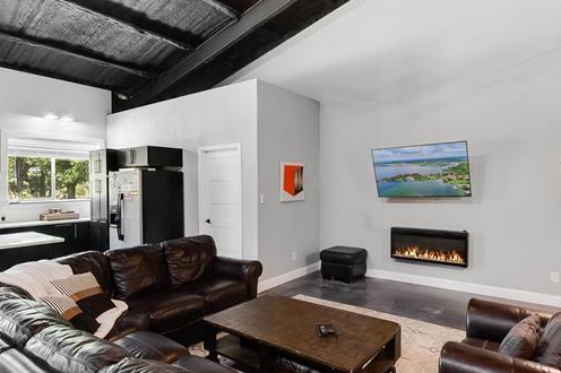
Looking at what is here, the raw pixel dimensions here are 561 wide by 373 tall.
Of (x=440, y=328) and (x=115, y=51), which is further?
(x=115, y=51)

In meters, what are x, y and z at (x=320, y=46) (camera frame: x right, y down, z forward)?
(0.56, -1.92, 4.67)

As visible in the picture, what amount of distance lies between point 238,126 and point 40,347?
13.5 ft

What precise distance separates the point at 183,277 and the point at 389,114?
12.8 feet

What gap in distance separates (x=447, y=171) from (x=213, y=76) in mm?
4240

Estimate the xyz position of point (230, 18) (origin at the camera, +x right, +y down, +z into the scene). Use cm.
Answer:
(-73, -246, 503)

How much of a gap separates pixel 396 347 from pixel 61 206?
664 centimetres

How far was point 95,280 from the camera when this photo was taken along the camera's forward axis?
2.95 m

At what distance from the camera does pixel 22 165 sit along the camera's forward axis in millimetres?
6315

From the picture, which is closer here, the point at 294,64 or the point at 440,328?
the point at 440,328

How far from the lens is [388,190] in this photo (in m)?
5.25

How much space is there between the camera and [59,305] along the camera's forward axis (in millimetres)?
2362

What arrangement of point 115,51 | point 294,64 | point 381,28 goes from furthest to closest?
point 115,51 → point 294,64 → point 381,28

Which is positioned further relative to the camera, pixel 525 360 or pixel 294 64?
pixel 294 64

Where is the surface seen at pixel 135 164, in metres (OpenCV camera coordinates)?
(-2.43, -0.37, 5.82)

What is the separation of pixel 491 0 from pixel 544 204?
253cm

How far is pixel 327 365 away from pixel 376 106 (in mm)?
4424

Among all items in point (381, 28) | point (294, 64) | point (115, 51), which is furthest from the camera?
point (115, 51)

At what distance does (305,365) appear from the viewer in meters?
2.37

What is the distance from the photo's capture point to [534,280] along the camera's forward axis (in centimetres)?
419

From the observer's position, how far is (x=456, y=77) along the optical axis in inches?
183

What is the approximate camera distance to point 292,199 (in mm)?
5538

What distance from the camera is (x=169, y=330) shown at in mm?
2992
